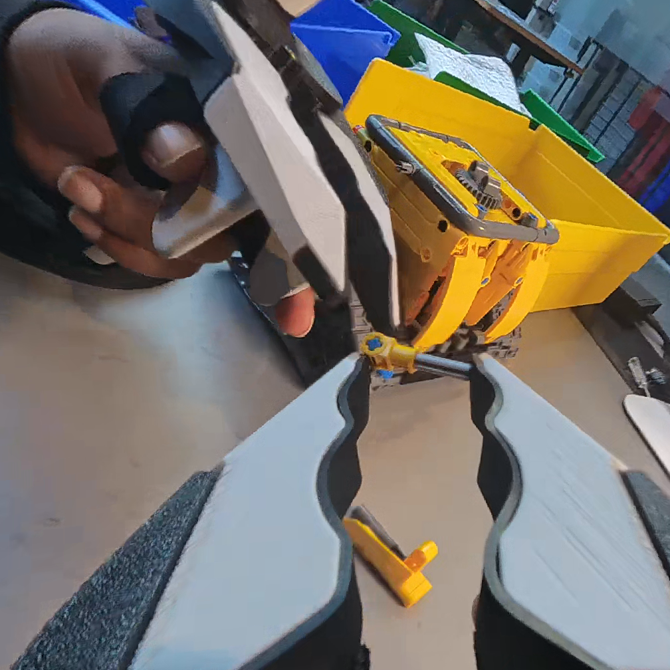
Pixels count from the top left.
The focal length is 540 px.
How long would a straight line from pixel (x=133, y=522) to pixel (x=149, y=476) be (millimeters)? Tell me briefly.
The direct distance between pixel (x=133, y=522) and pixel (x=149, y=476) works out to 21 mm.
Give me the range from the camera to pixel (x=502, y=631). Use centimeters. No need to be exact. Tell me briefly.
From the lens, pixel (x=502, y=631) is about 6 cm away.
